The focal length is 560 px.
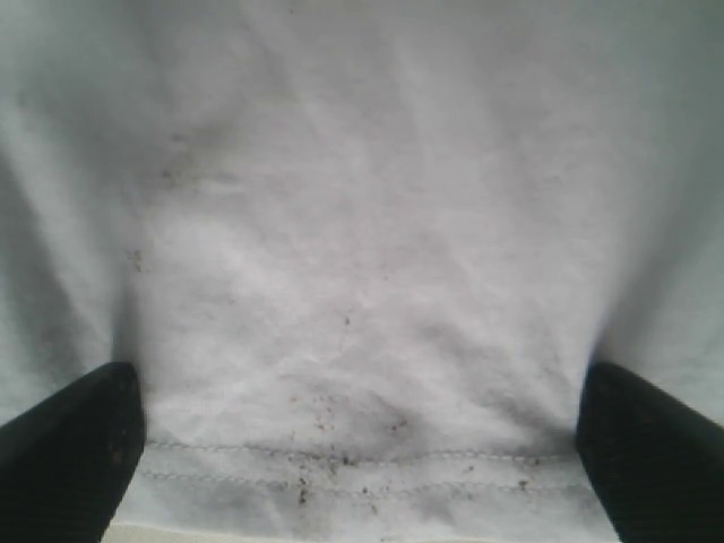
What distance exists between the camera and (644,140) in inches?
3.81

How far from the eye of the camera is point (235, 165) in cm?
10.5

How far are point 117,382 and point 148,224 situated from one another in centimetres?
3.1

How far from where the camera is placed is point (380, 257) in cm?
10.8

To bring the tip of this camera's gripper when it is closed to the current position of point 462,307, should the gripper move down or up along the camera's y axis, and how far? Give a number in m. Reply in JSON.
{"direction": "up", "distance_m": 0.021}

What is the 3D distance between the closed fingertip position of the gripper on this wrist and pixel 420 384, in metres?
0.017

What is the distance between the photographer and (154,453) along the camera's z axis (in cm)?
12.0

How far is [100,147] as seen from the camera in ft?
0.342

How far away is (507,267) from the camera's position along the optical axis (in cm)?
10.5

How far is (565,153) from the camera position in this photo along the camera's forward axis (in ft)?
0.330

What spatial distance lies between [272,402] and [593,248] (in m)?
0.069

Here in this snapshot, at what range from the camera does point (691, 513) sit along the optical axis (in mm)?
85

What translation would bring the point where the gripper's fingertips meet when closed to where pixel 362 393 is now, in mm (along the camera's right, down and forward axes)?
(1, -3, -9)

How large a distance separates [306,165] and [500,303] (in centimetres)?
4.5

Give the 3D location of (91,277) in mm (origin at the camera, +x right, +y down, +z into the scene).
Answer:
(-52, 5, 109)

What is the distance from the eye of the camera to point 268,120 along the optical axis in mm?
102

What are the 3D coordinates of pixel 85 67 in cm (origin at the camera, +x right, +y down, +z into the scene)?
(-4.8, -3.2, 9.8)

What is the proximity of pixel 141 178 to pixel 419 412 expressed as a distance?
0.231ft

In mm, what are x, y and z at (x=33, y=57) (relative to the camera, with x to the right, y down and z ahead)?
(-56, -33, 97)

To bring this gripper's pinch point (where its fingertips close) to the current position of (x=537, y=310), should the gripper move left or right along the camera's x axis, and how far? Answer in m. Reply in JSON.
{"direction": "right", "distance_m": 0.035}

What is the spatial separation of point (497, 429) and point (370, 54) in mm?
76

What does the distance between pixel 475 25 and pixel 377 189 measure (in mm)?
33
